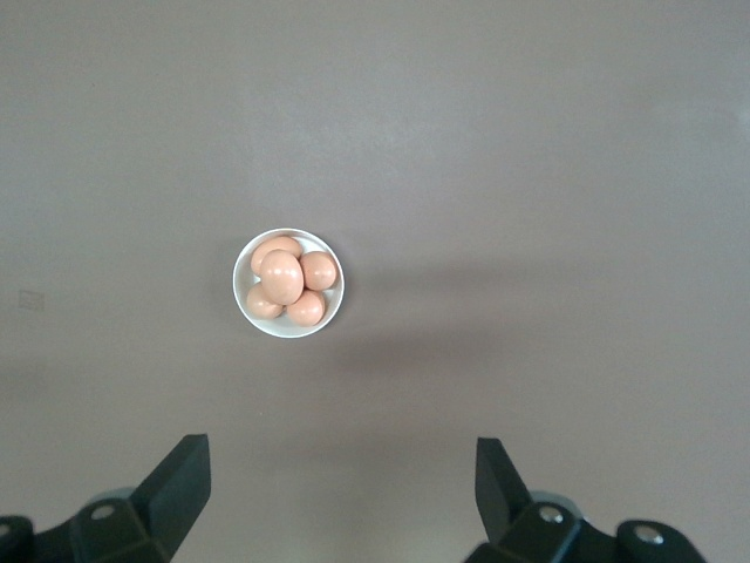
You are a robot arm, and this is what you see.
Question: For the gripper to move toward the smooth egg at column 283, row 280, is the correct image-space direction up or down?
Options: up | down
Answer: up

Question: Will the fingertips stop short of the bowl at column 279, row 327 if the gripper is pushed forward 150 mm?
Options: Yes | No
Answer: Yes

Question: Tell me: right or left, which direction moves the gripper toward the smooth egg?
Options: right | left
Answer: left

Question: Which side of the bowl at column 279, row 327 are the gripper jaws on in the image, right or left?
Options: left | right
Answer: right

